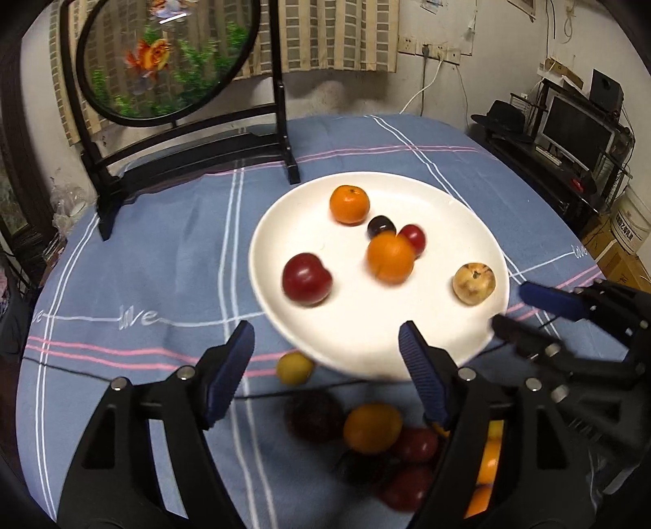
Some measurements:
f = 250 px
To push the dark red apple toward the tan fruit at (474,283), should I put my hand on the left or right side of the dark red apple, as seen from the camera?
[A] right
[B] left
B
Suppose a drawer is sized exactly for the dark red apple. Could the white plate at (448,326) go in it?
[A] yes
[B] no
B
In image pixel coordinates, with x growing rightward, does the dark red apple have a smaller x value than the tan fruit at (474,283)?
[A] no
[B] yes
B
Would tapping the white plate at (448,326) from the left move it closer to the middle of the image?
[A] yes
[B] no
B
